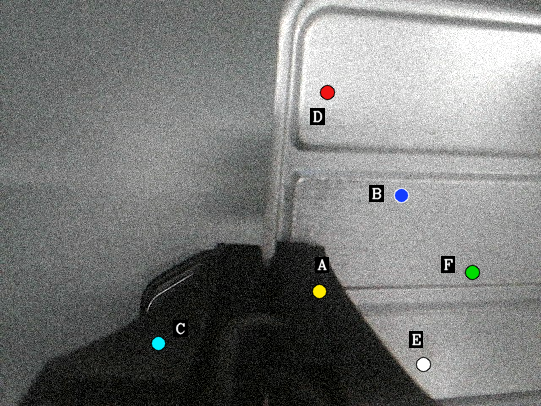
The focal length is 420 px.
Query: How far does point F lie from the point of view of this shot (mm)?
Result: 151mm
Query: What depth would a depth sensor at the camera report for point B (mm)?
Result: 143mm
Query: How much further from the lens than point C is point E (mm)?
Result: 89mm
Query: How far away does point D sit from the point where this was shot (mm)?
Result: 131mm
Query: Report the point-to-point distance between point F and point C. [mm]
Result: 124mm
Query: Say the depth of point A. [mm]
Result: 94mm
